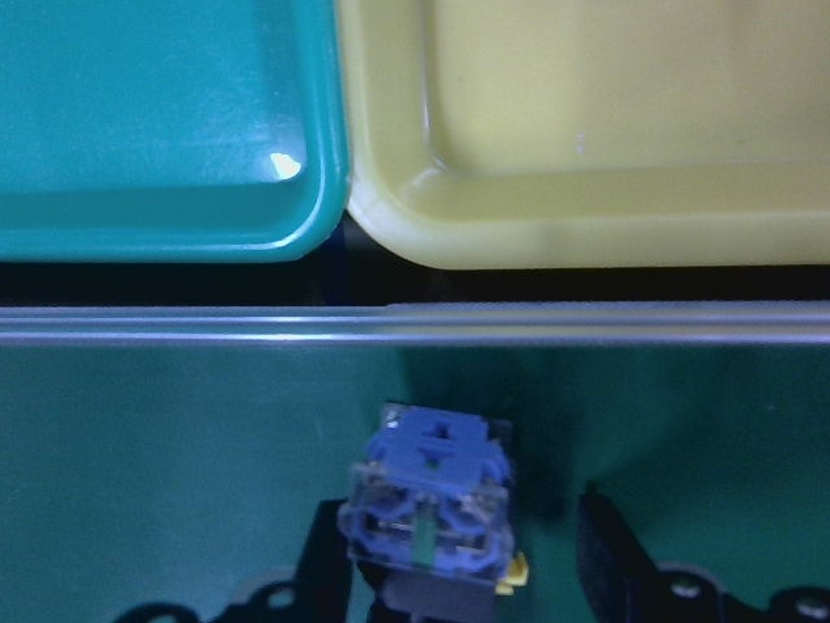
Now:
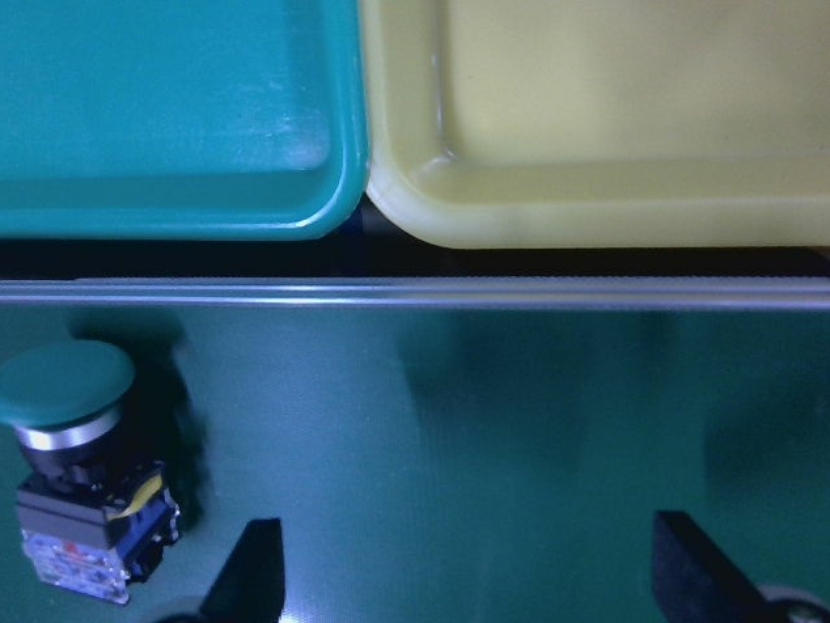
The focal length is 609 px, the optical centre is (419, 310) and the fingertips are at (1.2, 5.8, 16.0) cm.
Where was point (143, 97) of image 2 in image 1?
[99, 104]
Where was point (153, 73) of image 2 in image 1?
[110, 78]
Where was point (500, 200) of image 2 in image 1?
[497, 216]
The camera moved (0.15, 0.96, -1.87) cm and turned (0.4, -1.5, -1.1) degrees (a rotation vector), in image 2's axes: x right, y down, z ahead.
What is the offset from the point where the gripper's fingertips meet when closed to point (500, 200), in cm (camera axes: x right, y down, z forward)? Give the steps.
Same point in image 1: (497, 216)
Lens distortion: small
With the camera's turn undone = (497, 216) rotated by (-0.4, 1.5, 1.1) degrees = (515, 222)
Disparity in y = 222 − 200 = 22 px
Pixels from centre = 222 − 310 = -88 px
Depth = (focal length × move down − pixels from centre × move ahead) ÷ disparity = (609 × 0.96 − (-88) × (-1.87)) ÷ 22 = (584.64 − 164.56) ÷ 22 = 420.08 ÷ 22 = 19.1 cm
Right of the camera = (x − centre x) × depth ÷ focal length = (500 − 419) × 19.1 ÷ 609 = 2.5 cm
Down from the camera = (y − centre y) × depth ÷ focal length = (200 − 310) × 19.1 ÷ 609 = -3.4 cm
From the fingertips = (right, down, depth) − fingertips = (2.5, -3.4, 19.1) − (1.2, 5.8, 16.0) = (1.3, -9.2, 3.1) cm
Would the fingertips close on that exact spot? no
